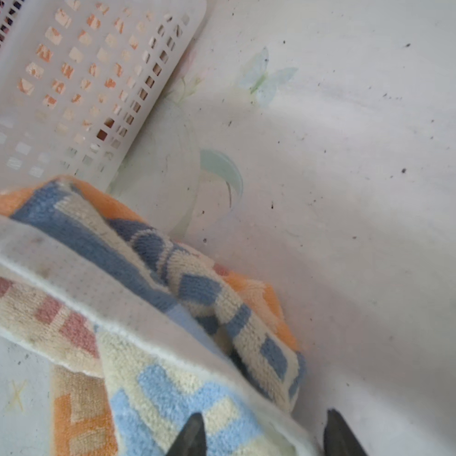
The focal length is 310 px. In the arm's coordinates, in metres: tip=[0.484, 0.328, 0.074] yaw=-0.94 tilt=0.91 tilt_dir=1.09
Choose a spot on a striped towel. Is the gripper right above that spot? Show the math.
Striped towel: pixel (43, 261)
Going straight down, the gripper lands at: (324, 406)
Gap right in the image ≈ -0.050 m
Gap up in the image ≈ 0.047 m
Image right, in the arm's axes = (cos(yaw), sin(yaw)) = (cos(-0.94), sin(-0.94)) = (0.590, -0.808)
Image up, in the arm's axes = (-sin(yaw), cos(yaw)) = (0.808, 0.590)
Move = gap right * image right + gap up * image up = -0.050 * (0.590, -0.808) + 0.047 * (0.808, 0.590) = (0.008, 0.068) m
New position = tip + move = (0.484, 0.328) + (0.008, 0.068) = (0.492, 0.396) m
Length of the move = sqrt(0.008^2 + 0.068^2) = 0.068 m
Lined up (within 0.02 m)? 0.068 >= 0.02, so no
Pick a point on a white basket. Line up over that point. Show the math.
White basket: pixel (43, 50)
Going straight down, the gripper lands at: (324, 406)
Gap right in the image ≈ -0.111 m
Gap up in the image ≈ 0.167 m
Image right, in the arm's axes = (cos(yaw), sin(yaw)) = (cos(-0.94), sin(-0.94)) = (0.590, -0.808)
Image up, in the arm's axes = (-sin(yaw), cos(yaw)) = (0.808, 0.590)
Move = gap right * image right + gap up * image up = -0.111 * (0.590, -0.808) + 0.167 * (0.808, 0.590) = (0.069, 0.188) m
New position = tip + move = (0.484, 0.328) + (0.069, 0.188) = (0.553, 0.516) m
Length of the move = sqrt(0.069^2 + 0.188^2) = 0.200 m
Already lined up (within 0.02 m)? 0.200 >= 0.02, so no
